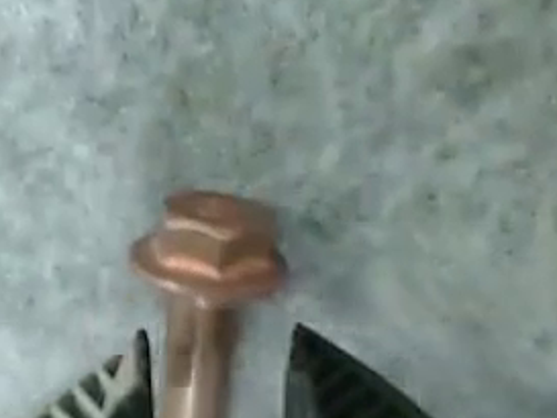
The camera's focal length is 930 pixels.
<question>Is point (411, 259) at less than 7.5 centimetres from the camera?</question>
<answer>Nope</answer>
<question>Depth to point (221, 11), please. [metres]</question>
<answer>Around 0.12 metres</answer>
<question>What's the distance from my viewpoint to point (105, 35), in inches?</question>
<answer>Around 5 inches</answer>
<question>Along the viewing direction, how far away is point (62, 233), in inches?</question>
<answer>Around 5 inches</answer>
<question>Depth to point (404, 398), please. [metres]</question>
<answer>Around 0.12 metres</answer>
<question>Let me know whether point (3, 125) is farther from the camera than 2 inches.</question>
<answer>Yep</answer>
